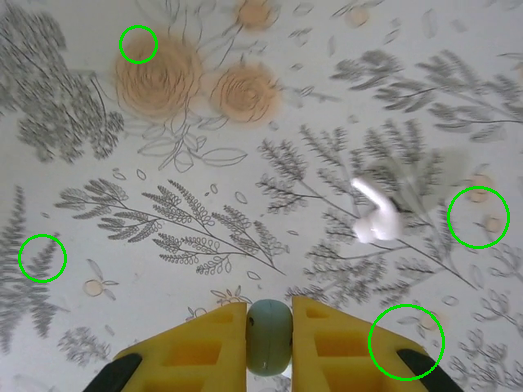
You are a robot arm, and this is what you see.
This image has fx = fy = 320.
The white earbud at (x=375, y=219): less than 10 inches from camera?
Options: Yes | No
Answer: Yes
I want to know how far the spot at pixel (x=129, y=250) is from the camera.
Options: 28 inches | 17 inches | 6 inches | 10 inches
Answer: 6 inches
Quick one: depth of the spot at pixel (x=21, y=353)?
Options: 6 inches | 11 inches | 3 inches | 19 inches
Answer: 6 inches
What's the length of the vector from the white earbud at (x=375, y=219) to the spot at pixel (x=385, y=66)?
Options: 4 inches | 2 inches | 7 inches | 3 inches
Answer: 3 inches
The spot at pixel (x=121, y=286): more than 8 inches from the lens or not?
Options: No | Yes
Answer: No
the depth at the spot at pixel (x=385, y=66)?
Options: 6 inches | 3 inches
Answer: 6 inches
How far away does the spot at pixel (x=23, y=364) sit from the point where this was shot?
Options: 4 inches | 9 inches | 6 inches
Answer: 6 inches
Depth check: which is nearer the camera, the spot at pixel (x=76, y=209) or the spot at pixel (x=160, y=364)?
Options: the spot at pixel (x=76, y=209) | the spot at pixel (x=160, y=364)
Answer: the spot at pixel (x=160, y=364)
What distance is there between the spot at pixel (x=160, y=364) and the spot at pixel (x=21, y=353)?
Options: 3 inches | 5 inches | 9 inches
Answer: 5 inches
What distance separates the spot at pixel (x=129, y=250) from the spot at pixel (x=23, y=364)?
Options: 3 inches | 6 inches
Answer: 3 inches
